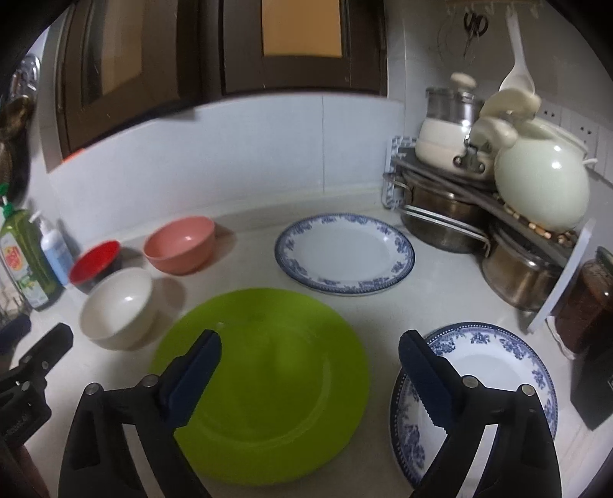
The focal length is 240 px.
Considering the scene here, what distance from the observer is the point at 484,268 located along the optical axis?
0.31 m

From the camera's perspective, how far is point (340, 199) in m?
0.46

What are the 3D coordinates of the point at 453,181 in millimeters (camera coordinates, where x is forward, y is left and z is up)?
(297, -217, 124)

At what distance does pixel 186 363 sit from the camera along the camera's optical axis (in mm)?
77

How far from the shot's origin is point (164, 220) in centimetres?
38.3

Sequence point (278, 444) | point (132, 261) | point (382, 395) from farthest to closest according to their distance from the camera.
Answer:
1. point (132, 261)
2. point (382, 395)
3. point (278, 444)

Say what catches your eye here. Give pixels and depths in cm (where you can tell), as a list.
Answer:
- jar (589, 306)
- pale teapot (544, 180)
- green plate (267, 375): 20.6 cm

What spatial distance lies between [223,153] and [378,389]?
407 millimetres

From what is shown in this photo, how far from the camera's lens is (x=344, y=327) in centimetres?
23.4

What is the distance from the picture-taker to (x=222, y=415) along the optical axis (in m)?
0.17

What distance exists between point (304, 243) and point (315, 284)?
4.33 inches

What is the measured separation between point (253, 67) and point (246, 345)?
465mm

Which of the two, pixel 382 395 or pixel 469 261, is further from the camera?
pixel 469 261

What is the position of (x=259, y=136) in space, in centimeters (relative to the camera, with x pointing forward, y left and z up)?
(35.7, 8.7, 21.6)

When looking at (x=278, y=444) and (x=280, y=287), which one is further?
(x=280, y=287)

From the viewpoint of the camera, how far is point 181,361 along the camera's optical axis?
7.7 cm

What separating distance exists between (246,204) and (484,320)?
43.2 cm

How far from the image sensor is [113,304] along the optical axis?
25.1cm
